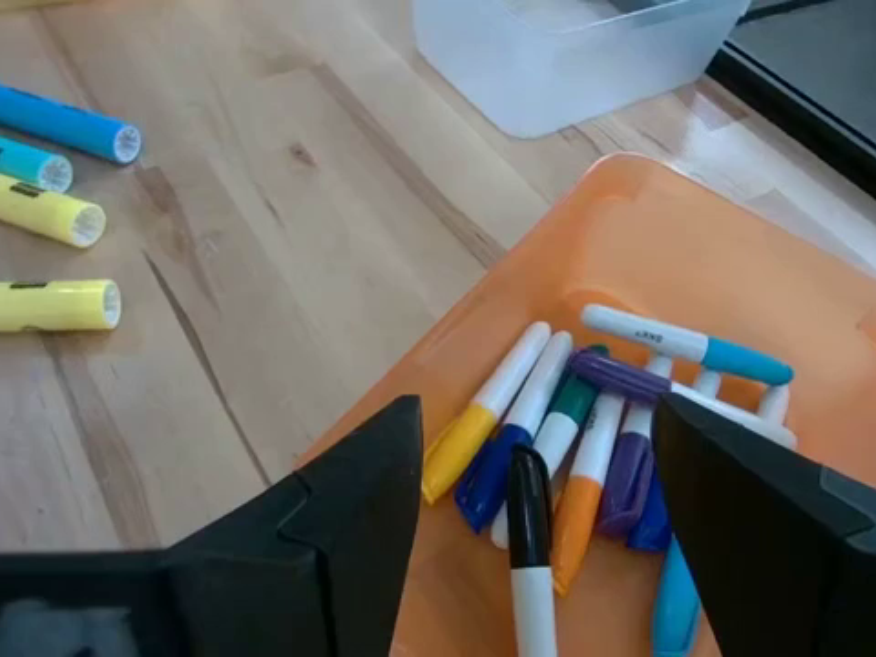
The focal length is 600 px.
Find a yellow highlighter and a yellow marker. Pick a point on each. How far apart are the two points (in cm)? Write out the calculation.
Yellow highlighter: pixel (457, 444), depth: about 20.6 cm
Yellow marker: pixel (61, 303), depth: about 21.1 cm
Difference across the image: about 15.0 cm
Depth difference = 21.1 - 20.6 = 0.5 cm
Total distance = sqrt(difference across the image^2 + depth difference^2) = sqrt(15.0^2 + 0.5^2) = 15.0 cm
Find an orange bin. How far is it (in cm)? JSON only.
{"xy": [645, 247], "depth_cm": 24.9}
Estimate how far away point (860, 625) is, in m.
0.06
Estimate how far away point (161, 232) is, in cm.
25.5
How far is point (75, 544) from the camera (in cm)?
18.1
